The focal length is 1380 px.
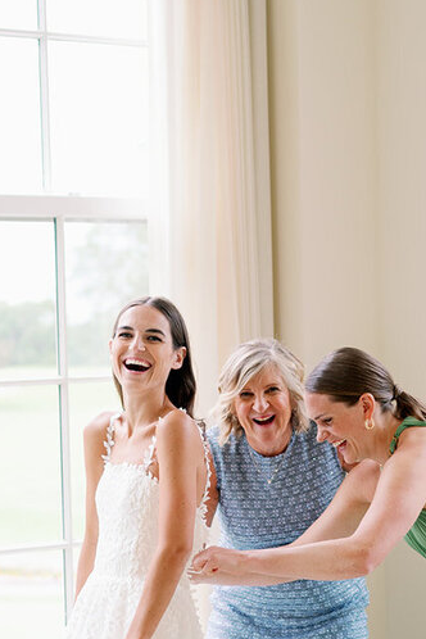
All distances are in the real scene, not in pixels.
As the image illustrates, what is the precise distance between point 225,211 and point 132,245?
0.29 meters

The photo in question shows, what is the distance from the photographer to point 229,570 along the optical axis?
2909mm

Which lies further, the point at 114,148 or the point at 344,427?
the point at 114,148

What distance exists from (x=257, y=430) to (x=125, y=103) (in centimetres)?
116

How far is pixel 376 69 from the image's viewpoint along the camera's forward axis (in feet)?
13.3

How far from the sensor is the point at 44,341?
12.3 feet

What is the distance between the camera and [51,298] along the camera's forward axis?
3.78 metres

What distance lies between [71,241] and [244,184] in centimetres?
50

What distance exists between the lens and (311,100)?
154 inches

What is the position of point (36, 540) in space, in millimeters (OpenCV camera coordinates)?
(-480, 601, 3710)

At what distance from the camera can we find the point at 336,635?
129 inches

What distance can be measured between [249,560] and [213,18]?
1.62m

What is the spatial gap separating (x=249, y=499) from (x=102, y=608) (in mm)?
507

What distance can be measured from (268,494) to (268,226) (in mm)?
966

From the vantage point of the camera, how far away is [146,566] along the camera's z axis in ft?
9.53

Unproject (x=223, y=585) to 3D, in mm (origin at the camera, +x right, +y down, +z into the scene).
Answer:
(25, 612, 3139)

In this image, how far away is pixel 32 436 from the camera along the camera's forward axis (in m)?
3.72

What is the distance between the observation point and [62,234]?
379 centimetres

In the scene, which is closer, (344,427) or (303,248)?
(344,427)

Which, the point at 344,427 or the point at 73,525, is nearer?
the point at 344,427

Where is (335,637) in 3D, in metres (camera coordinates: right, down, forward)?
(0.29, 0.76, 3.27)
